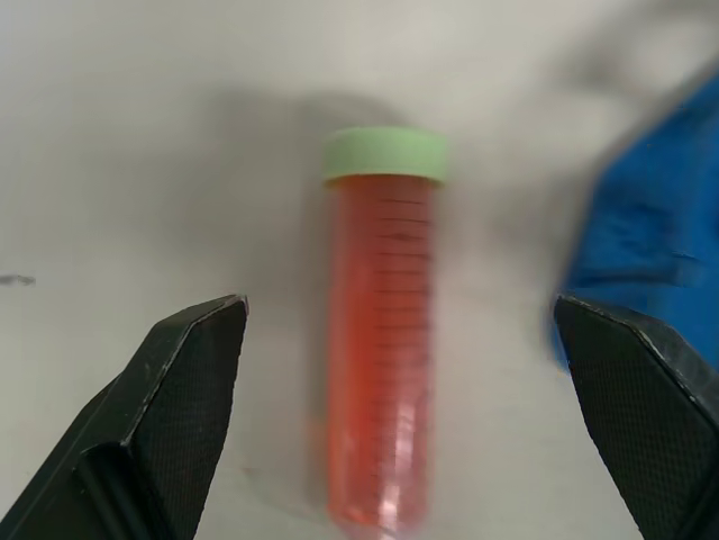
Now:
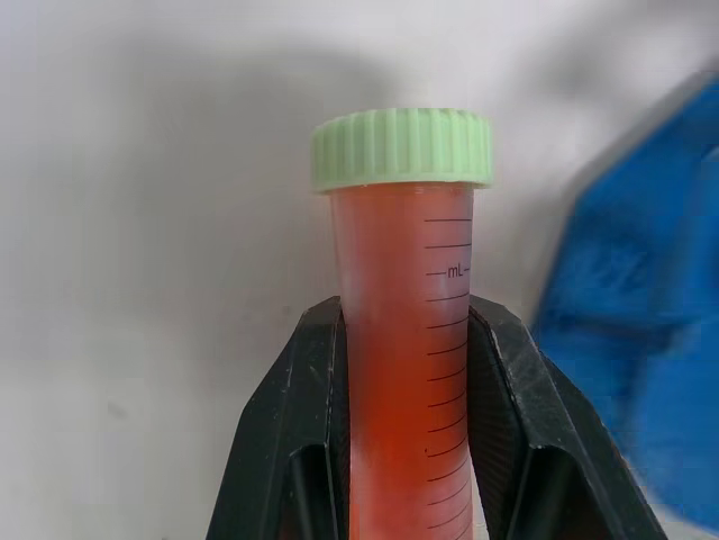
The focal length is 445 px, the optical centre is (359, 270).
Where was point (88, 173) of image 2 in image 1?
[185, 142]
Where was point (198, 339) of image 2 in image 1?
[273, 277]
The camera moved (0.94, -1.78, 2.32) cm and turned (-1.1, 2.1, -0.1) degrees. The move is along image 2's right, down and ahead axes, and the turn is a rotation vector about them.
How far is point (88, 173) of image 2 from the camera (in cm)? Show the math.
In image 1: (185, 142)
Lens distortion: small
Without the rotation = (185, 142) rotated by (1.1, -2.1, 0.1) degrees = (165, 130)
Disparity in x = 165 - 88 = 77 px
Pixels from centre = 165 - 359 = -194 px
Depth = (focal length · move right - pixels from centre · move ahead) / disparity = (445 · 0.94 - (-194) · 2.32) / 77 = (418.3 - (-450.08)) / 77 = 868.38 / 77 = 11.3 cm
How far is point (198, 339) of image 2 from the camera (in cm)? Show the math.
In image 1: (273, 277)
Lens distortion: small
Without the rotation = (273, 277) rotated by (1.1, -2.1, 0.1) degrees = (256, 268)
Disparity in y = 268 - 339 = -71 px
Pixels from centre = 268 - 270 = -2 px
Depth = (focal length · move down - pixels from centre · move ahead) / disparity = (445 · (-1.78) - (-2) · 2.32) / (-71) = (-792.1 - (-4.64)) / (-71) = -787.46 / (-71) = 11.1 cm
